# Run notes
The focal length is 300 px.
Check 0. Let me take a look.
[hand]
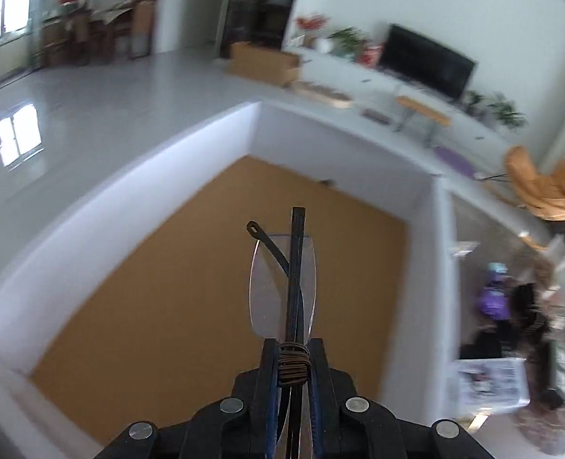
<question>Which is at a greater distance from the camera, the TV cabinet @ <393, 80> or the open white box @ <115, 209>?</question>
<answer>The TV cabinet.</answer>
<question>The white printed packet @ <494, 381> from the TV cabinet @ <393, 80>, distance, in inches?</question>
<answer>111.7 inches.</answer>
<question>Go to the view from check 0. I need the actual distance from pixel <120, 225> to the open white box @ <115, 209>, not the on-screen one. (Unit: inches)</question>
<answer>0.9 inches.</answer>
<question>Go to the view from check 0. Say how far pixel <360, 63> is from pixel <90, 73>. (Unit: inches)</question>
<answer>120.4 inches.</answer>
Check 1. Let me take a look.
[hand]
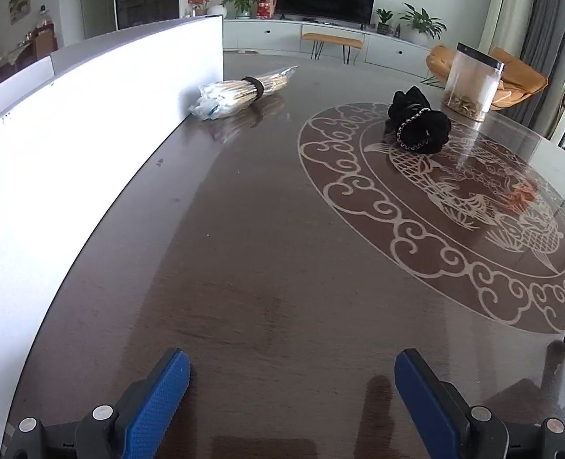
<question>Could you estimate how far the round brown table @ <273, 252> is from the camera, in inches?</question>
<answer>6.3 inches.</answer>
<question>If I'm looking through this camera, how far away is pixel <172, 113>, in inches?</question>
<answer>9.8 inches.</answer>
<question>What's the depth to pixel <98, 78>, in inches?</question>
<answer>5.4 inches.</answer>
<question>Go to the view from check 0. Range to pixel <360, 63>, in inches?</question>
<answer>100.7 inches.</answer>
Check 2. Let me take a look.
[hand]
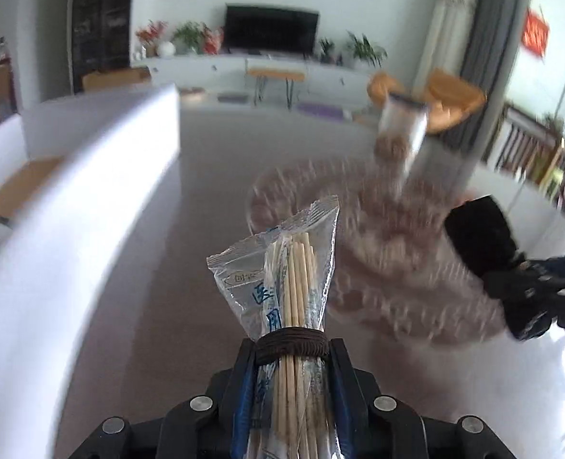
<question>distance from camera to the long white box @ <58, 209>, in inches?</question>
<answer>5.5 inches.</answer>
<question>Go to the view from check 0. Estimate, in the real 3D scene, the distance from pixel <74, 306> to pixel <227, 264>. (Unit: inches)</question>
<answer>6.8 inches.</answer>
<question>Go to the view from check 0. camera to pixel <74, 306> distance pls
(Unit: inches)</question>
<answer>9.2 inches.</answer>
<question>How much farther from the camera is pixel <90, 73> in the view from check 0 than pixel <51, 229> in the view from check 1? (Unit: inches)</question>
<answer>99.4 inches.</answer>
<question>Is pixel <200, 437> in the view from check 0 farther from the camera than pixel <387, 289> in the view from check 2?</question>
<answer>No.</answer>
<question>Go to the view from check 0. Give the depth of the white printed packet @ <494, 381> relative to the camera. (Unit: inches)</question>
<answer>8.4 inches.</answer>
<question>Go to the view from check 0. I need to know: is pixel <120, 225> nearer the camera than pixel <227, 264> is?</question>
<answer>Yes.</answer>
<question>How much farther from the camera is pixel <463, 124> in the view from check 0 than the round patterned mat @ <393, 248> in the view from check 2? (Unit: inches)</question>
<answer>79.0 inches.</answer>
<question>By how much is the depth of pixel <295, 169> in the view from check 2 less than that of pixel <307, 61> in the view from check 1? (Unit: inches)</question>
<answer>3.6 inches.</answer>
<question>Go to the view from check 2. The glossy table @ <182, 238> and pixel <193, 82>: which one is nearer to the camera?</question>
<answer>The glossy table @ <182, 238>.</answer>
